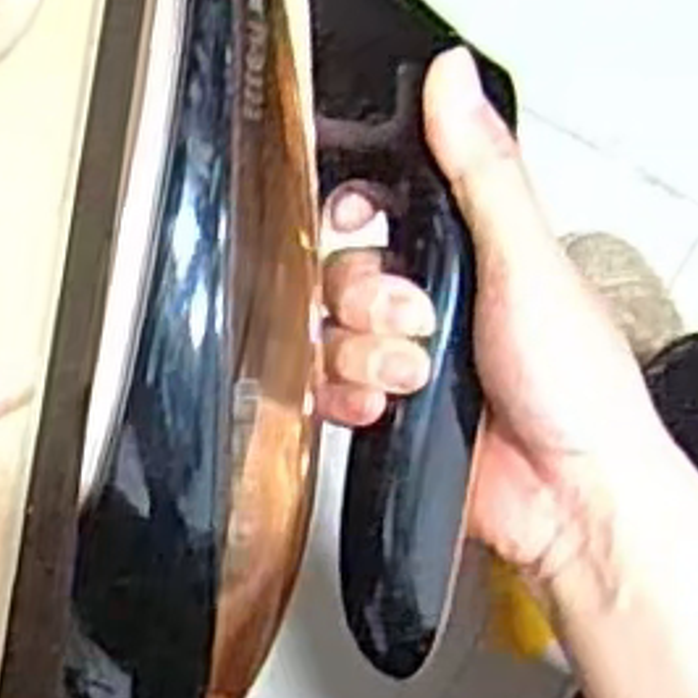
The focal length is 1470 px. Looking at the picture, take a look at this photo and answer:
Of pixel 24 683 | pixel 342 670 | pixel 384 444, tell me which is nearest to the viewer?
pixel 24 683

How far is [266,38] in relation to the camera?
0.33 meters

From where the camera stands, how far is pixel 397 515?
0.42 metres

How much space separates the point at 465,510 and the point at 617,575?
0.150ft

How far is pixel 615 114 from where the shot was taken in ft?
3.58

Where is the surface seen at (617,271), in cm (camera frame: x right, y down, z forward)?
(18.4, -5.3, 101.1)

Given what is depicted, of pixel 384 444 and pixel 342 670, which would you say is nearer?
pixel 384 444

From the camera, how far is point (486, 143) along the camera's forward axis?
386mm

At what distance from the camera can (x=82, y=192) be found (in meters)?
0.34

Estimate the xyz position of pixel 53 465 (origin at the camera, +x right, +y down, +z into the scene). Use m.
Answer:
(-0.066, 0.026, 0.328)

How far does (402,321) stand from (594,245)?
63.6cm

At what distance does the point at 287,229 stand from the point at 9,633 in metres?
0.11

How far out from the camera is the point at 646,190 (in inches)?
42.55

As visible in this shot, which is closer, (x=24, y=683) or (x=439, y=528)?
(x=24, y=683)

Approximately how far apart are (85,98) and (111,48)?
0.01 m

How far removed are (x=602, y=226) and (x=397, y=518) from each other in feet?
2.29

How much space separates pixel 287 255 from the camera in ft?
1.13

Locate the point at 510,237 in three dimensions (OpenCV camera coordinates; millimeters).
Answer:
(42, -29, 388)

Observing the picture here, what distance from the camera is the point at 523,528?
1.338ft

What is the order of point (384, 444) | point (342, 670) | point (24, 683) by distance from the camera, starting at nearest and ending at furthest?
point (24, 683) < point (384, 444) < point (342, 670)

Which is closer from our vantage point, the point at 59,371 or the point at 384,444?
the point at 59,371

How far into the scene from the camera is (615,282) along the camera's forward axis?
3.322 feet

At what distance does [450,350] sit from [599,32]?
2.446 feet
